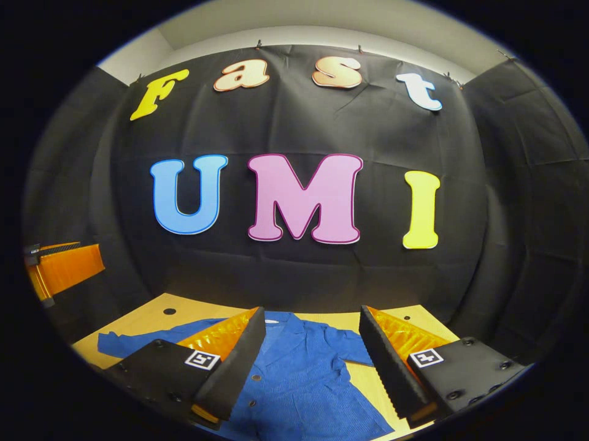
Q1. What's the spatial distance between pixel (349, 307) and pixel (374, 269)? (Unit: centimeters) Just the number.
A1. 19.5

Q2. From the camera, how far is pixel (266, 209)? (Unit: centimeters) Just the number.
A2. 62.9

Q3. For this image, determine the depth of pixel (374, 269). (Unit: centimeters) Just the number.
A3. 60.7

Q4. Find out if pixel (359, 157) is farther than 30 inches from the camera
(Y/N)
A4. N

